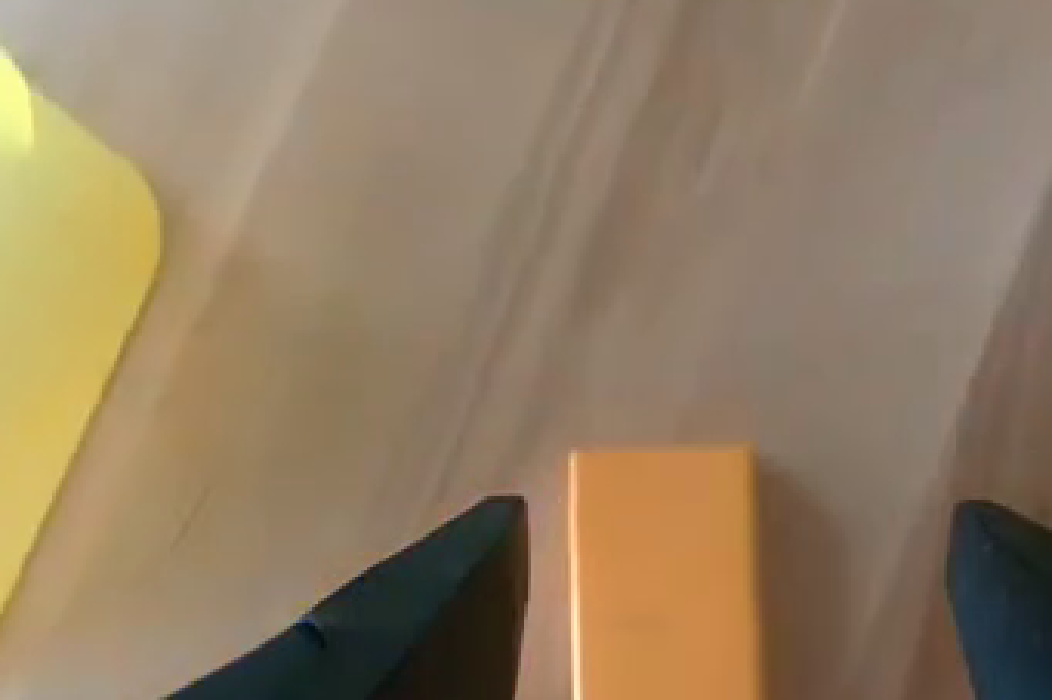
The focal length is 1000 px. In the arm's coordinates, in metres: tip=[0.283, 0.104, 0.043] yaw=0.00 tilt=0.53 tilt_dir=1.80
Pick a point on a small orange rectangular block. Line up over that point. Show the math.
Small orange rectangular block: pixel (664, 504)
Where the gripper would land: (769, 548)
Offset right in the picture ≈ -0.015 m
Offset up in the picture ≈ 0.006 m
Picture right, in the arm's axes = (cos(yaw), sin(yaw)) = (cos(0.00), sin(0.00)) = (1.000, 0.000)
Picture up, in the arm's axes = (-sin(yaw), cos(yaw)) = (0.000, 1.000)
Move = offset right × picture right + offset up × picture up = -0.015 × (1.000, 0.000) + 0.006 × (0.000, 1.000) = (-0.015, 0.006) m
New position = tip + move = (0.283, 0.104) + (-0.015, 0.006) = (0.268, 0.110) m
Length of the move = √((-0.015)² + 0.006²) = 0.016 m
Lined up before moving (within 0.02 m)? 0.016 < 0.02, so yes
